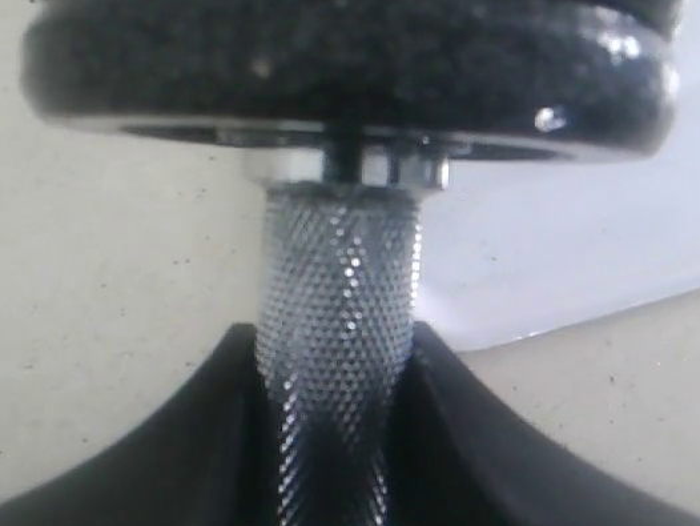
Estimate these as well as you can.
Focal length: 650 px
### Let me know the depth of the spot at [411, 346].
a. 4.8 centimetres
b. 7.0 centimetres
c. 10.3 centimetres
c

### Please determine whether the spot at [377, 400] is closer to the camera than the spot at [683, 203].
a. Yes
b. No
a

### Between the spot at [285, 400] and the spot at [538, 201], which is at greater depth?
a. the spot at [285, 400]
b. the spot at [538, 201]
b

